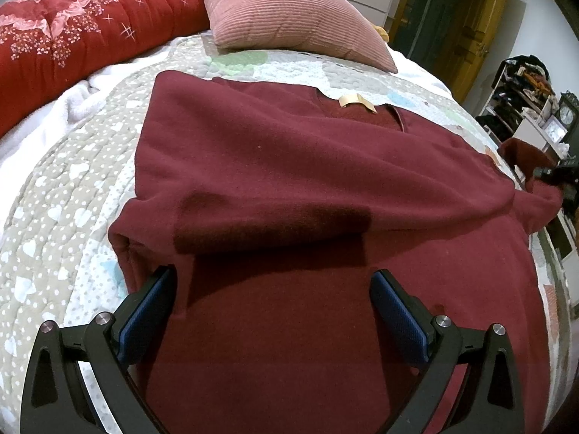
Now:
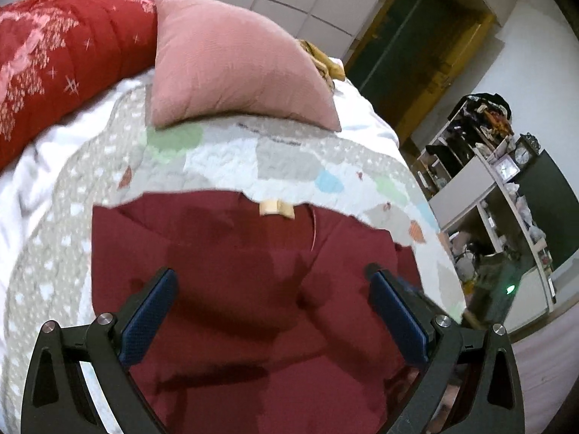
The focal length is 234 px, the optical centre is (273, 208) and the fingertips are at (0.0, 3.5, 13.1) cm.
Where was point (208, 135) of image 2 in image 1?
[273, 56]
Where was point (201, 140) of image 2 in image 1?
[266, 60]
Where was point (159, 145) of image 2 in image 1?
[225, 62]
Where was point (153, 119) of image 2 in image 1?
[215, 44]
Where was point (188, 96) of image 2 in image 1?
[249, 20]
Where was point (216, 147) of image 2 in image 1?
[283, 65]
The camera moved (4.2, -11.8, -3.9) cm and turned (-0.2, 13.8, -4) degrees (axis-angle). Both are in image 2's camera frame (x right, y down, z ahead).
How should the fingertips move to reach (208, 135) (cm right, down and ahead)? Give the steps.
Match in image 1: (273, 56)
Lens distortion: too large to triangulate
Estimated depth: about 32.4 cm
Right of the camera: about -9.6 cm
Down from the camera: about -10.8 cm
From the fingertips = (right, down, depth) - fingertips = (-9.6, -10.8, 32.4) - (0.0, 3.5, 13.1) = (-9.6, -14.3, 19.3) cm
If I closed now, would that point be between the fingertips? no
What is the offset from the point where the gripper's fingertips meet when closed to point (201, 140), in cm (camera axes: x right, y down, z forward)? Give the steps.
Match in image 1: (266, 60)
Lens distortion: too large to triangulate
Estimated depth: about 31.4 cm
Right of the camera: about -10.4 cm
Down from the camera: about -9.7 cm
From the fingertips = (right, down, depth) - fingertips = (-10.4, -9.7, 31.4) - (0.0, 3.5, 13.1) = (-10.4, -13.2, 18.3) cm
If I closed now, would that point be between the fingertips? no
